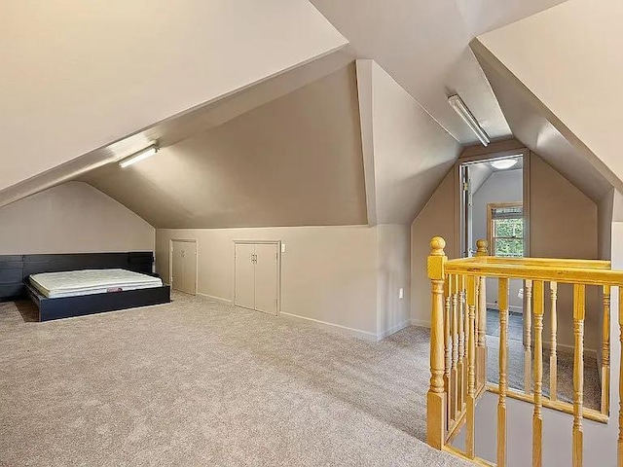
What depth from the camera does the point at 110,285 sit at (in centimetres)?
486

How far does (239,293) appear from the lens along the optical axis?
533 cm

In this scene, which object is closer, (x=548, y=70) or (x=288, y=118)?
(x=548, y=70)

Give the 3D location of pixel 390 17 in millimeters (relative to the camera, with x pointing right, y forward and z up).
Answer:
(442, 1825, 1206)

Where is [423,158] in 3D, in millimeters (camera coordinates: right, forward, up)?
(1243, 3625, 834)

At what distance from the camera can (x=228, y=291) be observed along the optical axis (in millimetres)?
5547

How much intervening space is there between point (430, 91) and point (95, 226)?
6.70 m

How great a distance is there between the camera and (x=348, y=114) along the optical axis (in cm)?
271

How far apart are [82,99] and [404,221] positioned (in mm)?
3705

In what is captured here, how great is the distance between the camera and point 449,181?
4316mm

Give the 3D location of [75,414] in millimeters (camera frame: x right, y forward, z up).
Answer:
(-1524, 2117, -1172)

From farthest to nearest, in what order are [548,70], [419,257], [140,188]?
1. [140,188]
2. [419,257]
3. [548,70]

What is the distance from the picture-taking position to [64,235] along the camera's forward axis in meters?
6.32

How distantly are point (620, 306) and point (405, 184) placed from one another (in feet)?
7.95

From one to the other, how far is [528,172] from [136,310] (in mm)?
5573

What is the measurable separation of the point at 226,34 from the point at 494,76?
5.96ft

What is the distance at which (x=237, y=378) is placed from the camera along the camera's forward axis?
266 cm

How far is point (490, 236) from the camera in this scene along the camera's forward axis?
245 inches

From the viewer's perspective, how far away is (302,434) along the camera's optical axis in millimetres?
1934

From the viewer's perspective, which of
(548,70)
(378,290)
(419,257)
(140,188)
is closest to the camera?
(548,70)

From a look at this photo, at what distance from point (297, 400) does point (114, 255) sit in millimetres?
6044

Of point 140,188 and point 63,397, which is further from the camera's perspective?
point 140,188

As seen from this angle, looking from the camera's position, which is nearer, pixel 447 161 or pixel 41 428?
pixel 41 428
